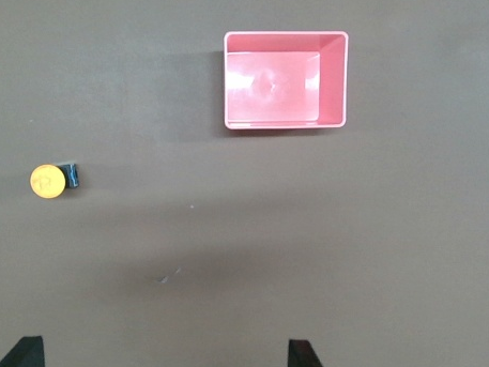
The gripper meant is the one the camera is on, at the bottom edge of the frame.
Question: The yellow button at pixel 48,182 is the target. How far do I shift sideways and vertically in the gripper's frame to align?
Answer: 15.5 centimetres left, 4.3 centimetres up

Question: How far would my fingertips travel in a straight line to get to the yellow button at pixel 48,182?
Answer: 35.3 centimetres

